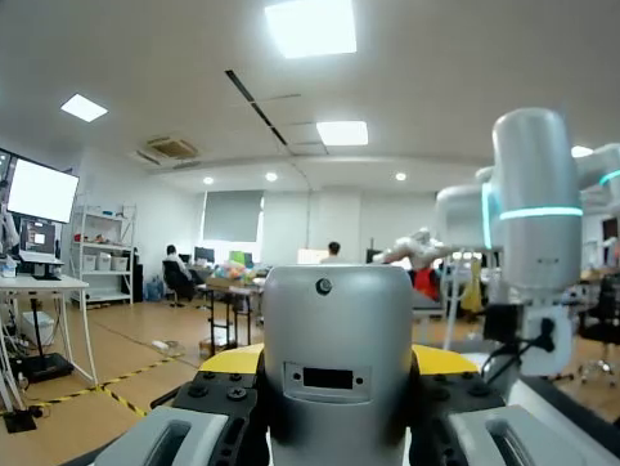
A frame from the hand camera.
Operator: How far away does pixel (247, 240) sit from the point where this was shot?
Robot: 517.1 cm
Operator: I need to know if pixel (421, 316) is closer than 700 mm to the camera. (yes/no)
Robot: no
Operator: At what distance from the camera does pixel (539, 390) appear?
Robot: 30.8 cm
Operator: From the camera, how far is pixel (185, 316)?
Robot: 380.3 cm
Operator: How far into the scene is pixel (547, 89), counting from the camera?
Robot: 160.0 cm
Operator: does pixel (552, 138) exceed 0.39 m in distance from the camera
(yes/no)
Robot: no
